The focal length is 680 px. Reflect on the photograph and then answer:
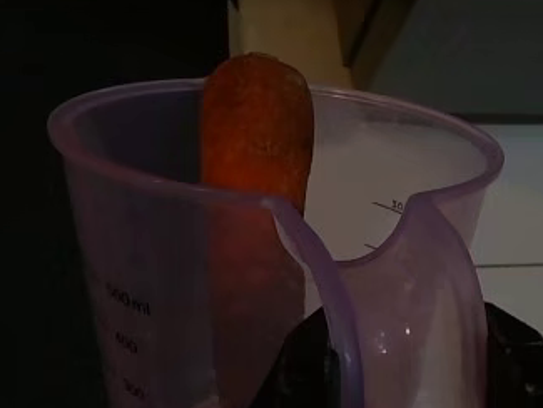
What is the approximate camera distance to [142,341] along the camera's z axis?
145 mm

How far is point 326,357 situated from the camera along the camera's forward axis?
0.282ft

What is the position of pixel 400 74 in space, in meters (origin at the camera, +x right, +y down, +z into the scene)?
(0.137, -0.137, 0.726)

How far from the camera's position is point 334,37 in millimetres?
863

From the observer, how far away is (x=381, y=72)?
729 mm

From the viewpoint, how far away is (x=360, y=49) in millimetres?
786

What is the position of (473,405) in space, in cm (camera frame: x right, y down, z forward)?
(2.9, 2.9, 9.4)

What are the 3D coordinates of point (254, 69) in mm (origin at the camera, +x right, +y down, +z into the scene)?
(-3, -30, 157)

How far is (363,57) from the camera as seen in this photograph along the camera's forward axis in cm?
77.7

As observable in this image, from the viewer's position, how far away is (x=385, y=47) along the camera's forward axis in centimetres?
69.5

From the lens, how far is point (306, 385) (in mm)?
81

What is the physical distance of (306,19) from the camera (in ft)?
2.84
